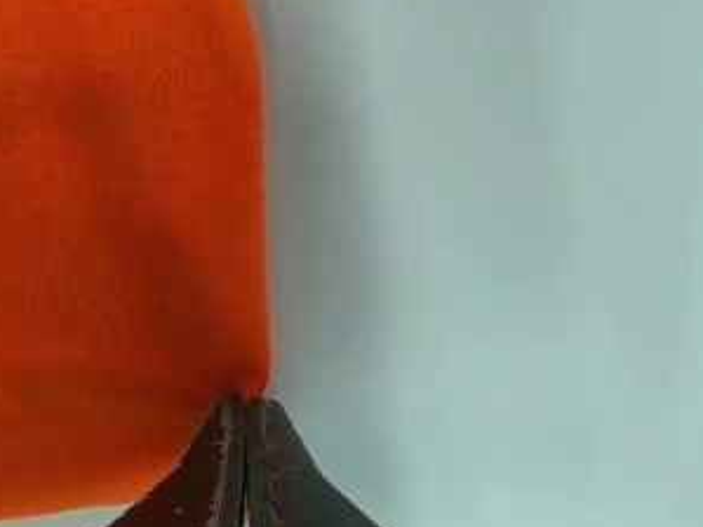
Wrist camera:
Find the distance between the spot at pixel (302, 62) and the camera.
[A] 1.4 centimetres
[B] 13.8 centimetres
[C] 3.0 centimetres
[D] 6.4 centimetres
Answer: B
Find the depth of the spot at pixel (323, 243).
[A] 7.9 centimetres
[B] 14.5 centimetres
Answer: B
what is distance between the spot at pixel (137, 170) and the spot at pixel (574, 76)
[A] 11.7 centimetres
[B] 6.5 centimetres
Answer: B
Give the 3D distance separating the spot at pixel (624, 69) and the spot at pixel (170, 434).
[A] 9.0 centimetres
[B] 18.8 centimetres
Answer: A
